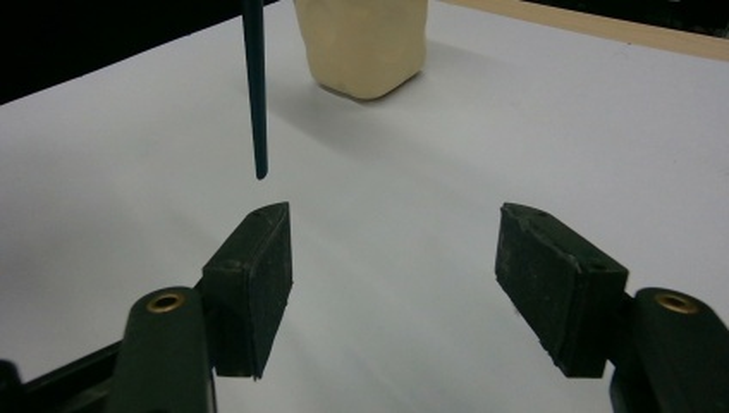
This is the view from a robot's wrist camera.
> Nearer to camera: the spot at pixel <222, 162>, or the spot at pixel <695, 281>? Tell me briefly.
The spot at pixel <695, 281> is nearer the lens.
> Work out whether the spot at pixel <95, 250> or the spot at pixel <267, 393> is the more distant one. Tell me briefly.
My answer is the spot at pixel <95, 250>.
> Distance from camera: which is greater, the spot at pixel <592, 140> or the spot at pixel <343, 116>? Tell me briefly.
The spot at pixel <343, 116>, I'd say.
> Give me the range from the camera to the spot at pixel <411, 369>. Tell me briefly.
Roughly 15.7 cm.
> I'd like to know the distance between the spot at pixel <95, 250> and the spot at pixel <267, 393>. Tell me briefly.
roughly 14.9 cm
